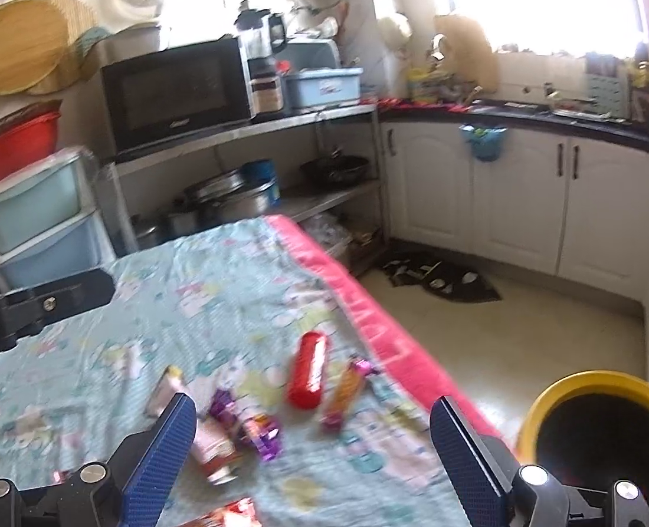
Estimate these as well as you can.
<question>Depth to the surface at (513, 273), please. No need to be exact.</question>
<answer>145 cm.</answer>
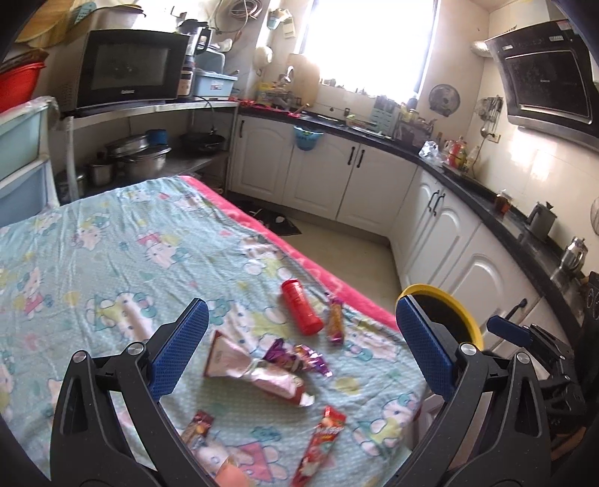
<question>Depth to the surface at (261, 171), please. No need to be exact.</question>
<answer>156 cm.</answer>
